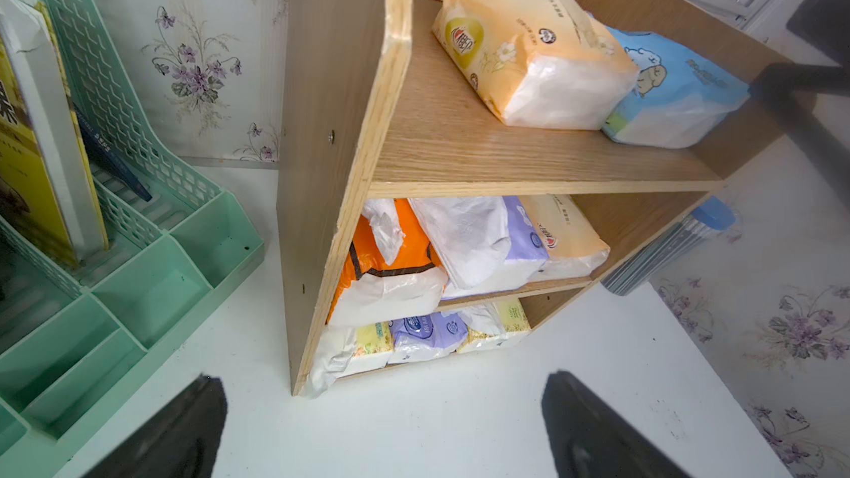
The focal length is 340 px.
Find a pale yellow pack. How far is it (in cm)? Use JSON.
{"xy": [545, 64], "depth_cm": 20.3}
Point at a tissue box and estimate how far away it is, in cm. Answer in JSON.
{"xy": [528, 255], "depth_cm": 29.2}
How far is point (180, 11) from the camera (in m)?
0.435
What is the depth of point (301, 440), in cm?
35.7
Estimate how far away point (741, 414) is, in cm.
53.2
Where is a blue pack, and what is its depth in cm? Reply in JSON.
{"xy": [686, 93], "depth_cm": 24.1}
